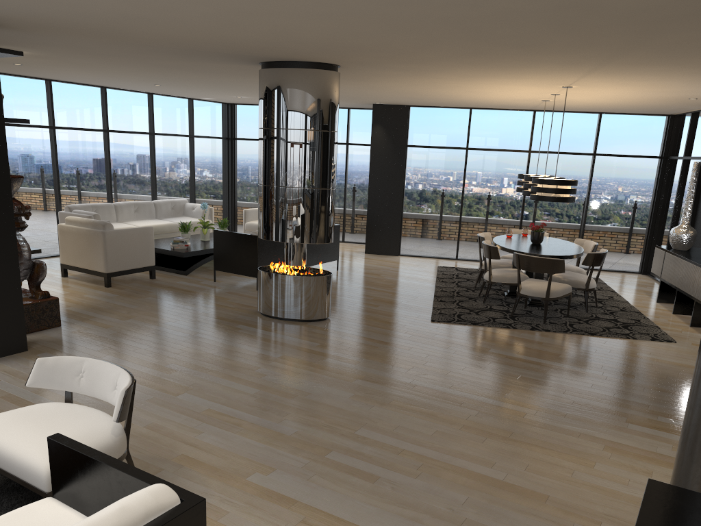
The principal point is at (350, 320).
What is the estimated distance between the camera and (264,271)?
694cm

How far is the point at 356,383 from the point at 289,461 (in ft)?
4.75

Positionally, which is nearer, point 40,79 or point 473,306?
point 473,306

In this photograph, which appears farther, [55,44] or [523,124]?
[523,124]

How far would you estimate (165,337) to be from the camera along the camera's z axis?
238 inches

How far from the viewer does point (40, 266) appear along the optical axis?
6018 mm

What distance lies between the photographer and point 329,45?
16.8ft

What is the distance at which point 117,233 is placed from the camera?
7.97 metres

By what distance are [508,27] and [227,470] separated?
3431 mm

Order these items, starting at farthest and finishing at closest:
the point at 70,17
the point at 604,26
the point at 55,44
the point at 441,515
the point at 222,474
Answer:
the point at 55,44, the point at 70,17, the point at 604,26, the point at 222,474, the point at 441,515

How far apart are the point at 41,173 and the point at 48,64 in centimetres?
256

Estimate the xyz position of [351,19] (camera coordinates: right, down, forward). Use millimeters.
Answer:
(7, -2025, 4062)

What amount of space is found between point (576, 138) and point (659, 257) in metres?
3.00

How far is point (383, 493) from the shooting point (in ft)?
11.4

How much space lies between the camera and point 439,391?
502cm

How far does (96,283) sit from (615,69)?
669 cm

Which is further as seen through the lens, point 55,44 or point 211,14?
point 55,44

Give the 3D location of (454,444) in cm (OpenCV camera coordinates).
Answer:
(71, 84, 411)

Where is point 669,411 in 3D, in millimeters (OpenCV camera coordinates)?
(2560, 724, 4845)

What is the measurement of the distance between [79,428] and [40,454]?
0.27 m

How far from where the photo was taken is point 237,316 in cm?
693

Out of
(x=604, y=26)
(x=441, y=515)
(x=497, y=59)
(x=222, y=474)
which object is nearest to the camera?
(x=441, y=515)

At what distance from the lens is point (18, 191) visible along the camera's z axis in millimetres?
9238
